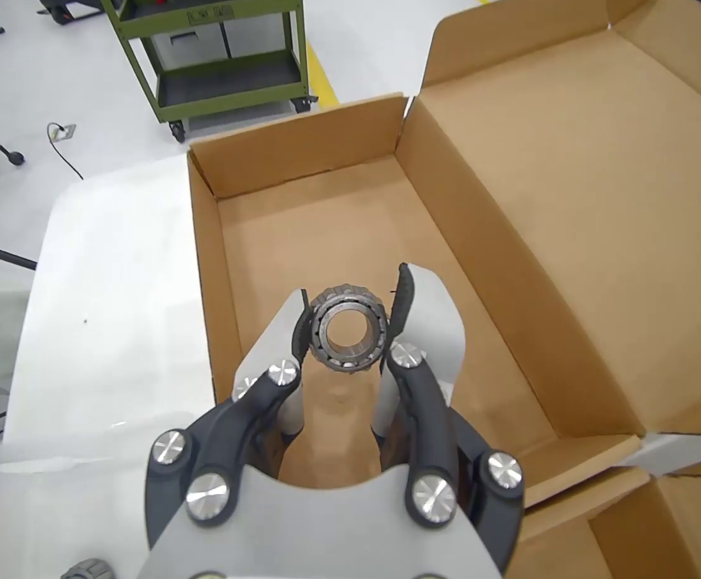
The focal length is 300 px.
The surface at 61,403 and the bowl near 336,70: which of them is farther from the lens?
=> No bowl in view
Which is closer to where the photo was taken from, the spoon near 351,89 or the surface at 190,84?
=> No spoon in this image
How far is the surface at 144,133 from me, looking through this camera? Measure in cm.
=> 125.8
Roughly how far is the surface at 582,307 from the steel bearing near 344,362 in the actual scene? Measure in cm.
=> 14.8
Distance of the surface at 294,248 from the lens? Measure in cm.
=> 27.6
